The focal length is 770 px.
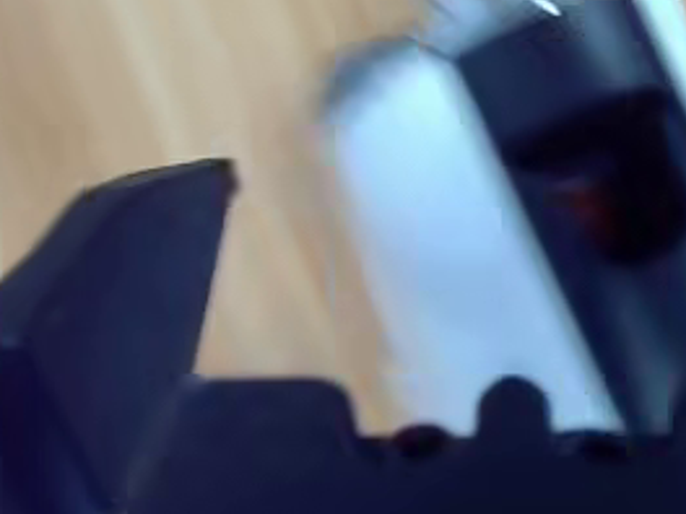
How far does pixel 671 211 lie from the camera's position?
15.5 cm

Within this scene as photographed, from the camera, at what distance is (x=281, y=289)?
0.374 meters

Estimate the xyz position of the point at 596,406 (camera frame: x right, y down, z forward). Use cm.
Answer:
(5.1, 3.1, 15.4)

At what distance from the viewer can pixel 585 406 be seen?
6.11 inches

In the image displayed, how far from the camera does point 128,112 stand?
0.384 meters

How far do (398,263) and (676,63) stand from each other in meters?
0.080

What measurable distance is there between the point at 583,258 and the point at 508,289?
1.7 centimetres

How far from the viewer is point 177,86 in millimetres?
385

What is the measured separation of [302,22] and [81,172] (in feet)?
0.401

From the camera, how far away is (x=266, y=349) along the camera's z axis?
1.219 ft

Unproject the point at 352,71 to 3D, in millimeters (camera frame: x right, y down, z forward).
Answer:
(4, -87, 365)

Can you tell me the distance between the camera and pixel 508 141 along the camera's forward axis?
15.8 cm

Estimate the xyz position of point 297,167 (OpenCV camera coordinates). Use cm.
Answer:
(-2.1, -4.3, 38.0)

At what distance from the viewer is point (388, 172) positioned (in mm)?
176

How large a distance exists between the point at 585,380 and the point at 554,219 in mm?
34

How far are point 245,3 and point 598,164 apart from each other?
0.273 metres

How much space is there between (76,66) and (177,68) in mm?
44

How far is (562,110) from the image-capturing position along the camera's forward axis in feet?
0.514
